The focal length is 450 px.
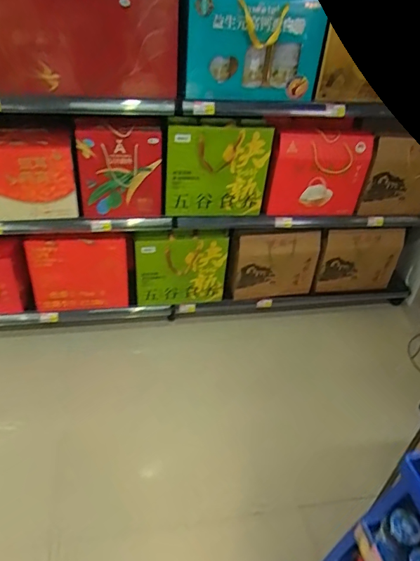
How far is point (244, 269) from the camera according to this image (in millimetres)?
2014

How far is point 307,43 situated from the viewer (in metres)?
1.498

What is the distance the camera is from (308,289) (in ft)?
7.081

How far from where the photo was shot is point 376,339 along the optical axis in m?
2.113

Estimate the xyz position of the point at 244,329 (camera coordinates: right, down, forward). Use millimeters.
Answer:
(161, 231, 2130)

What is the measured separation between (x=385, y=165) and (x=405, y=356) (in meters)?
0.877

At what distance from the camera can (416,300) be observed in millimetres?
2174

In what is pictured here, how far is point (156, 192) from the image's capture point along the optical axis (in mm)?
1747

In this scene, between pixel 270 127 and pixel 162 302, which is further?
pixel 162 302

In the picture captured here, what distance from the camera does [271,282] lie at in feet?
6.871

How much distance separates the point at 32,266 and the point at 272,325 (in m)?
1.094

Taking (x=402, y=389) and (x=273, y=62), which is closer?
(x=273, y=62)

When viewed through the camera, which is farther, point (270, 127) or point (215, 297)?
point (215, 297)

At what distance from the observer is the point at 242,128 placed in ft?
5.482

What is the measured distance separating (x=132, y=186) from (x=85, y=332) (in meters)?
0.754

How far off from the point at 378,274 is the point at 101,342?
4.498 ft

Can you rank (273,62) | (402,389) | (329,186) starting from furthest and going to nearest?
(402,389) > (329,186) > (273,62)

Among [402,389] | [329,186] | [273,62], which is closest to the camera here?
[273,62]

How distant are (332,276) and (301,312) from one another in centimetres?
22.9

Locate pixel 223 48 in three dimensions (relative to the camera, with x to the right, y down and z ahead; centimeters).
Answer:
(4.5, -77.0, 149.0)

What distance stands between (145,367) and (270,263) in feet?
2.503

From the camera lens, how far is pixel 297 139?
169.1cm

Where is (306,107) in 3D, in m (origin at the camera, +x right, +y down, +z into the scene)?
(0.352, -0.631, 1.638)
